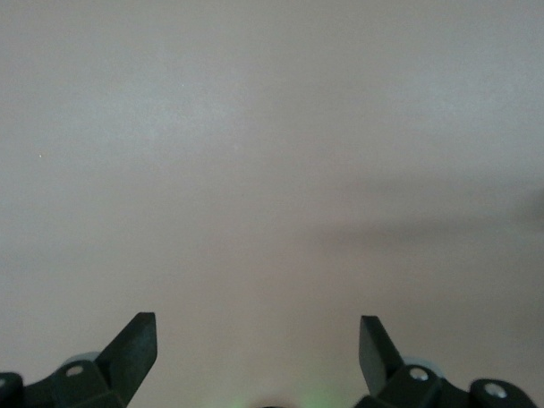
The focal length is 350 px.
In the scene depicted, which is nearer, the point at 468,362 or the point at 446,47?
the point at 446,47

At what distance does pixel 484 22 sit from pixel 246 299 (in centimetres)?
63.7

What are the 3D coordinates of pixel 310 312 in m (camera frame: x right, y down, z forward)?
(0.075, 0.208, 0.662)

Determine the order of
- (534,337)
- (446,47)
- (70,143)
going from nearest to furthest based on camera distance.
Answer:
(446,47)
(70,143)
(534,337)

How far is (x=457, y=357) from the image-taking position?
0.670 meters

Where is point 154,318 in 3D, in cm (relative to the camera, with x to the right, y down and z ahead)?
(-7.2, 7.0, 21.3)

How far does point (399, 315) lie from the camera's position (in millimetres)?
659

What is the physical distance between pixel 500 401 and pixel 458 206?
1.793 ft

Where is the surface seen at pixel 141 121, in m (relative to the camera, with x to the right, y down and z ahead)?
(-0.227, -0.145, 0.608)

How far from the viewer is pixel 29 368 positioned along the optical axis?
700 millimetres

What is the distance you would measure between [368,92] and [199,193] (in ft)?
1.132

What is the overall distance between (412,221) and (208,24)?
49.5cm

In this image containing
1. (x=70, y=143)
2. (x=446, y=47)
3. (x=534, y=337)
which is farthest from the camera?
(x=534, y=337)

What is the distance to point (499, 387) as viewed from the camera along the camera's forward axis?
144mm

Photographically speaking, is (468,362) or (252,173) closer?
(252,173)

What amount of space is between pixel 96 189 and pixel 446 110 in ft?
2.091

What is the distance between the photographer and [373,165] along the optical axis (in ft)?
2.005

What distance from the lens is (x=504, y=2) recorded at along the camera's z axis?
1.837 feet

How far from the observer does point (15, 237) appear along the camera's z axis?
65.2 cm

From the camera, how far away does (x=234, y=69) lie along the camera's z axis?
1.933 ft

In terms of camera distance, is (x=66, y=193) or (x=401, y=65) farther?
(x=66, y=193)

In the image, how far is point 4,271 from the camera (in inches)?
26.15

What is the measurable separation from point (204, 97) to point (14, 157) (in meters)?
0.359
